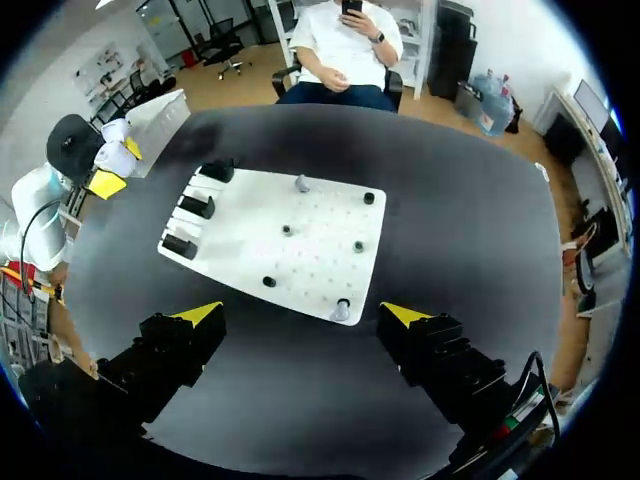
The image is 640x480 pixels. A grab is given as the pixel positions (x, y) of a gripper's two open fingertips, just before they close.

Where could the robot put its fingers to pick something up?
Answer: [[178, 263], [190, 235]]

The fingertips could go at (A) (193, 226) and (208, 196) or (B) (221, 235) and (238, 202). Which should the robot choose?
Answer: A

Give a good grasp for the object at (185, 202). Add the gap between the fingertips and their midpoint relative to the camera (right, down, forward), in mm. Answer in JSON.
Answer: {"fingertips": [[195, 230], [208, 193]], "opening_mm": 58, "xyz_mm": [-147, -30, 267]}

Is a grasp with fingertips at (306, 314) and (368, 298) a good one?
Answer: Yes

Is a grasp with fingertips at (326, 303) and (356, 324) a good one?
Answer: Yes

